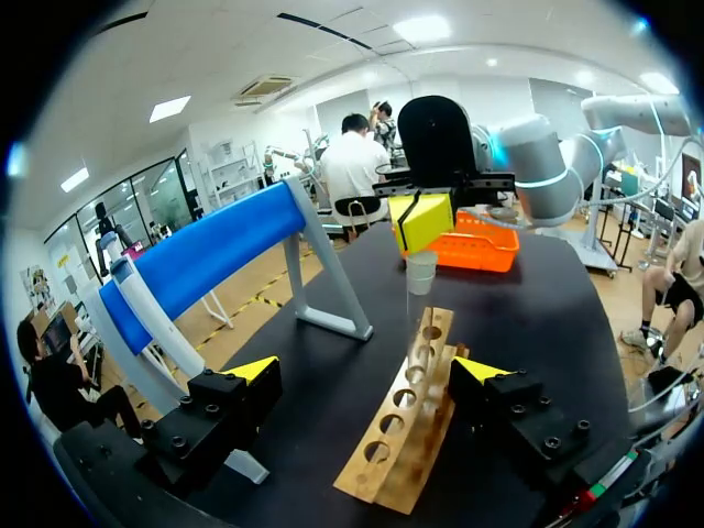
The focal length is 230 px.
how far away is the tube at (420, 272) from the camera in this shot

5.9 in.

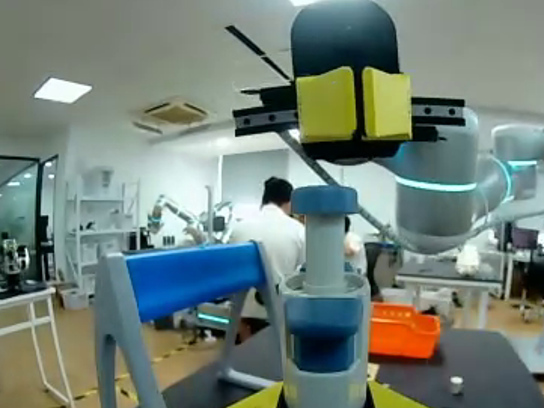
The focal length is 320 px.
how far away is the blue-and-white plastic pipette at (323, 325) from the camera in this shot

3.1 in.

